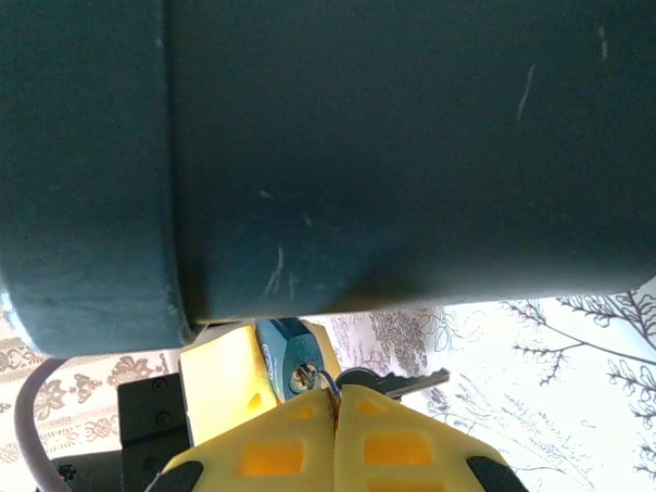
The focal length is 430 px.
How much distance separates the camera from the box at <357, 150>? Spell it out.
Answer: five centimetres
How much distance separates the camera from the padlock at <282, 348>? Spell it out.
Answer: ten centimetres
How much distance separates the camera from point <173, 185>? Spell it out.
Answer: five centimetres
How much distance separates the camera from point <364, 47>? Spell it out.
Answer: five centimetres
How much distance separates the camera from point <363, 464>? Spell it out.
Answer: six centimetres
How much distance separates the camera from point <401, 407>? Spell it out.
Answer: eight centimetres
